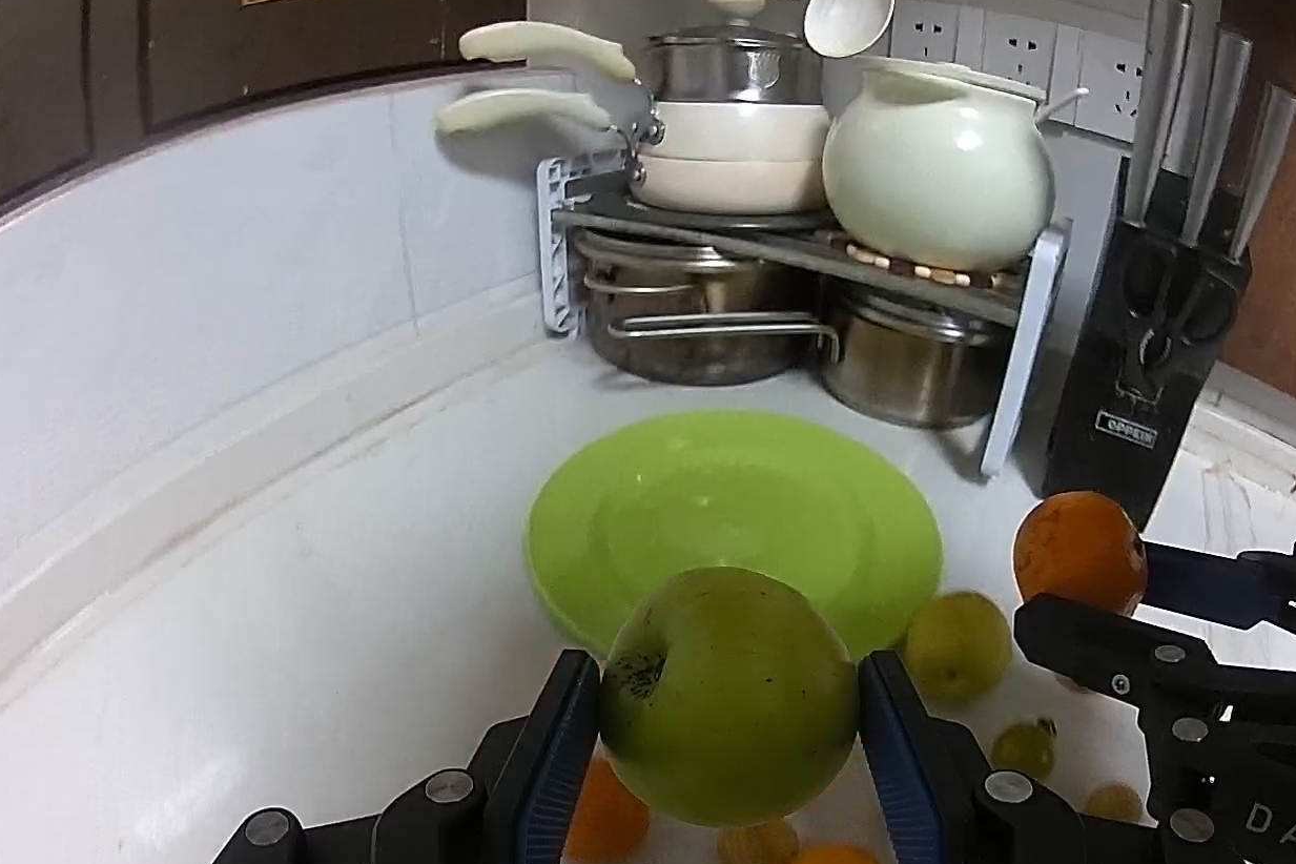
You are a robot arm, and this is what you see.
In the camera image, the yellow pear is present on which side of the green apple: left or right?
right
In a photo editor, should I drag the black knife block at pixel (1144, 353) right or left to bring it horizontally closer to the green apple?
left
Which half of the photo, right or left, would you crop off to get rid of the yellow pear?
right
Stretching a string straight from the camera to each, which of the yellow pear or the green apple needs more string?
the yellow pear
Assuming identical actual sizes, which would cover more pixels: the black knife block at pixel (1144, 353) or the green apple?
the green apple
